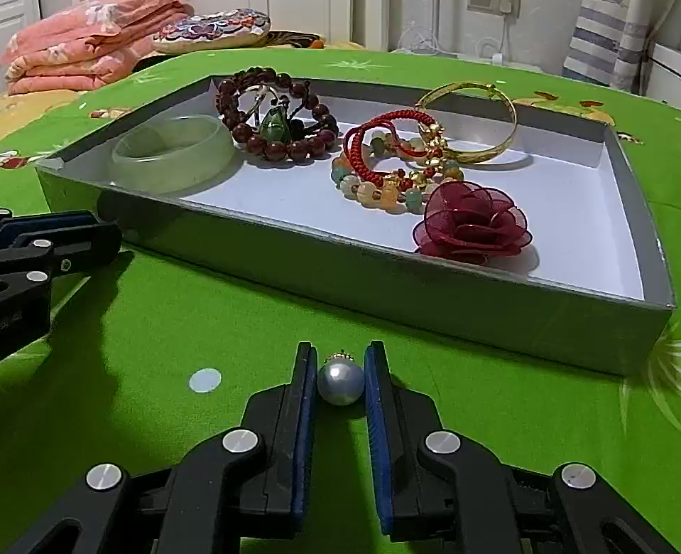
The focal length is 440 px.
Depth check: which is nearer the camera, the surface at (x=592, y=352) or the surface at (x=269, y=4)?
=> the surface at (x=592, y=352)
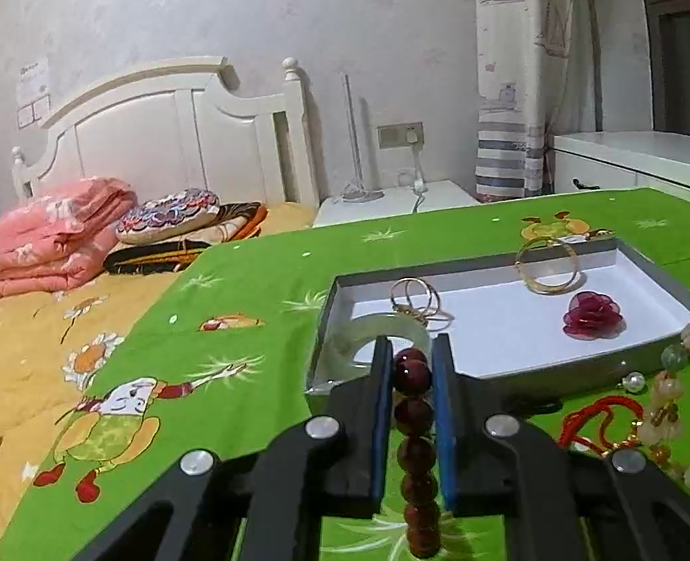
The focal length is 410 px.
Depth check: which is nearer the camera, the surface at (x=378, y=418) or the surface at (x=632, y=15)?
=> the surface at (x=378, y=418)
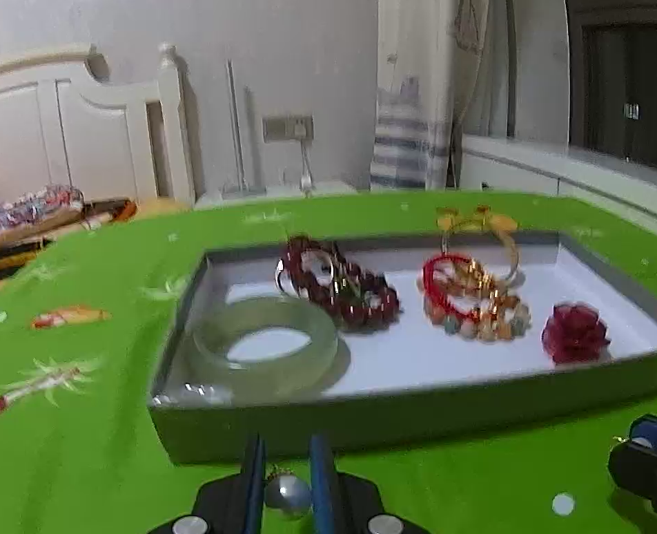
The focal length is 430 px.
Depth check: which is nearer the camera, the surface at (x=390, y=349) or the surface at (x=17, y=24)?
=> the surface at (x=390, y=349)
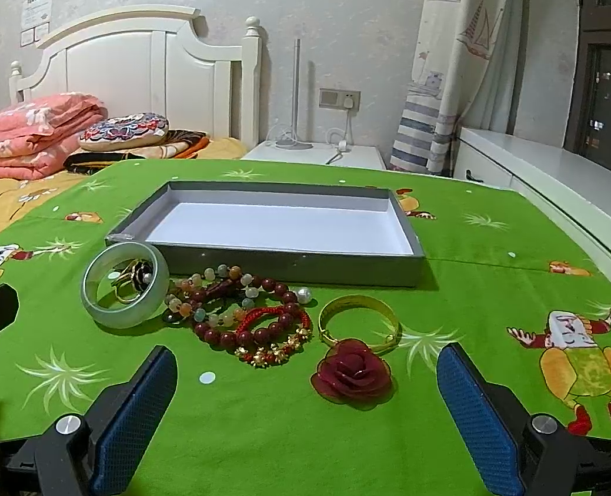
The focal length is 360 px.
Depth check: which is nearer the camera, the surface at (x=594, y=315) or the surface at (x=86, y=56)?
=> the surface at (x=594, y=315)
